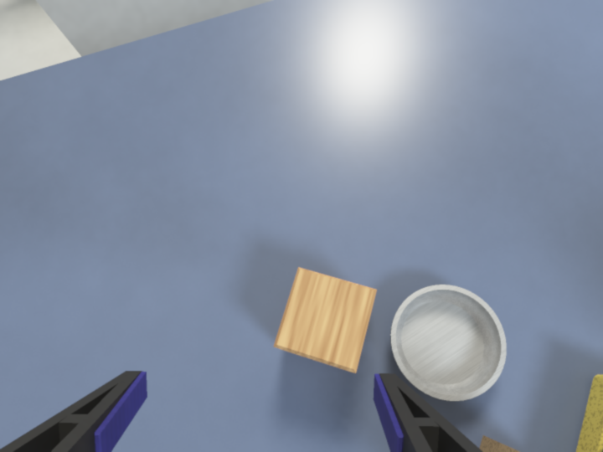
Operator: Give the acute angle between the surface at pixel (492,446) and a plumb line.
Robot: Roughly 0 deg
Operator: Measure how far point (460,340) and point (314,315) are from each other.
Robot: Roughly 8 cm
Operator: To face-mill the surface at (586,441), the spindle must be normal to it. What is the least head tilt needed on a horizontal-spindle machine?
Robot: Roughly 0 deg
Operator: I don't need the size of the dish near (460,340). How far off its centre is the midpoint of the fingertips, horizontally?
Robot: Roughly 8 cm
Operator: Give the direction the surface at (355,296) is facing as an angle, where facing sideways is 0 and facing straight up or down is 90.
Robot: Roughly 90 deg
